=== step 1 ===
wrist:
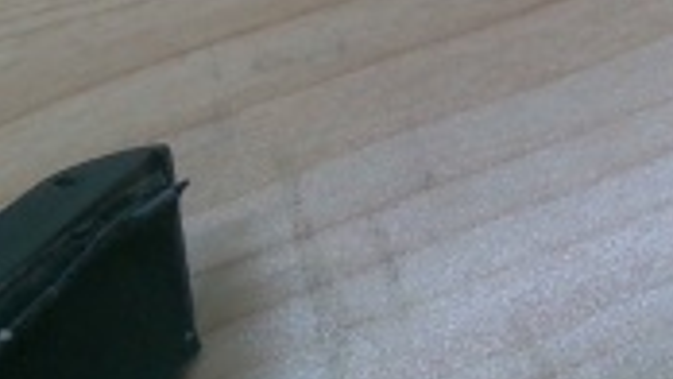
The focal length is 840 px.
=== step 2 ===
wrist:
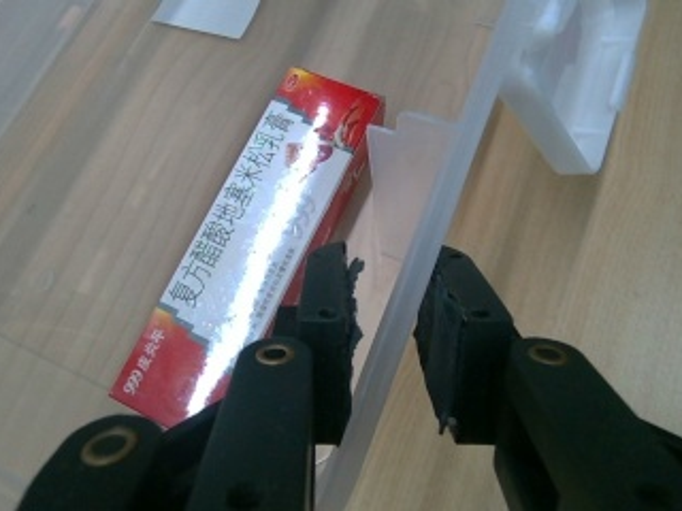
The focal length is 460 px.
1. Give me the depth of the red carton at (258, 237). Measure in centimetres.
about 16.9 cm
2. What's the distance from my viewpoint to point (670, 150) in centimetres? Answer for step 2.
about 19.2 cm
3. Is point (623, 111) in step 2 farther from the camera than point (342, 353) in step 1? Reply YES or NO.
YES
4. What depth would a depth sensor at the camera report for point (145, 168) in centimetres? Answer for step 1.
about 8.4 cm
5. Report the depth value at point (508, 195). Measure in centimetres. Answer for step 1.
about 10.3 cm
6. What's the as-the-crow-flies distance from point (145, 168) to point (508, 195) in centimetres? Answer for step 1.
about 4.3 cm
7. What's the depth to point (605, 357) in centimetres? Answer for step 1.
about 9.4 cm
